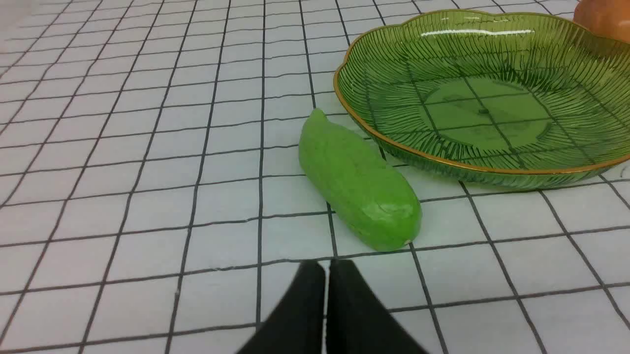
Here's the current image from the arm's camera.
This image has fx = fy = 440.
The camera is separated from the spot at x=366, y=40 by 405 mm.
Looking through the camera, the spot at x=588, y=144 is about 331 mm away.
The spot at x=186, y=93 has a depth from the camera of 429 mm.
The camera sees the spot at x=180, y=302 at a depth of 254 mm.
The photo places the spot at x=125, y=329 at a depth of 243 mm.
